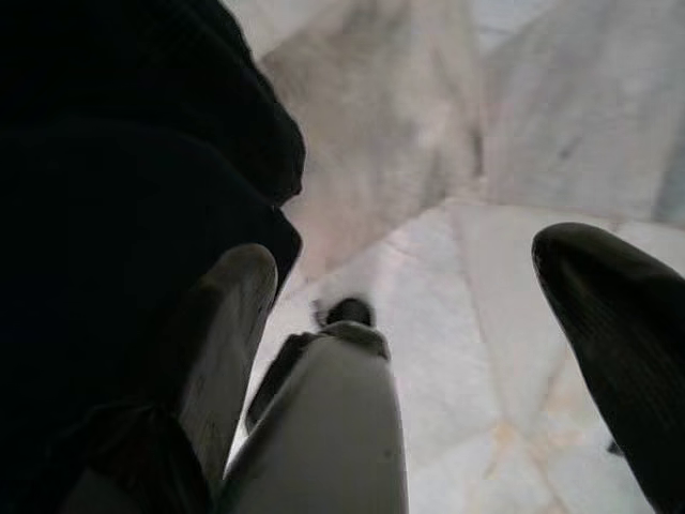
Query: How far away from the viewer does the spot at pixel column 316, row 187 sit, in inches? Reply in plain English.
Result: The spot at pixel column 316, row 187 has a depth from the camera of 24.0 in.
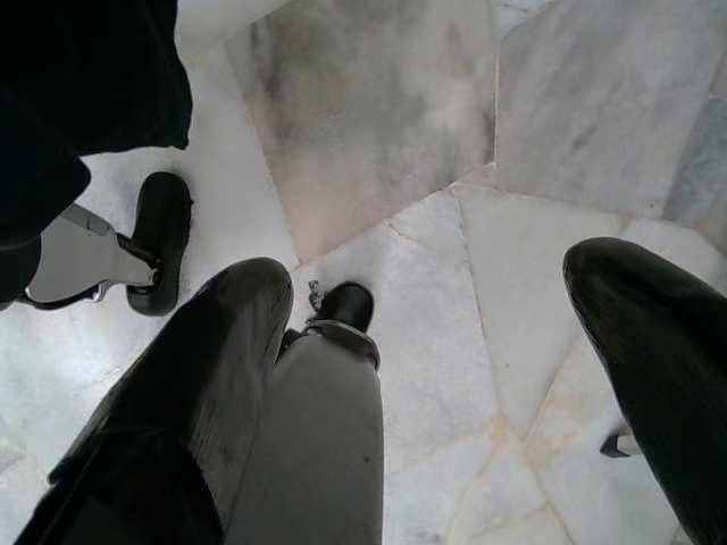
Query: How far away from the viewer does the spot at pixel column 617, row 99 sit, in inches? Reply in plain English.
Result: The spot at pixel column 617, row 99 has a depth from the camera of 23.3 in.
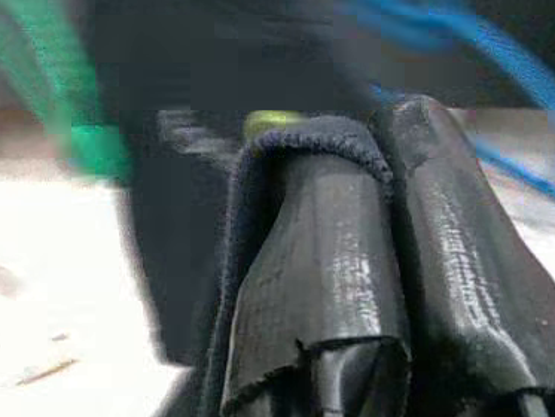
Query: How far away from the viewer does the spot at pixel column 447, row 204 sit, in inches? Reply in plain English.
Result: The spot at pixel column 447, row 204 has a depth from the camera of 2.6 in.
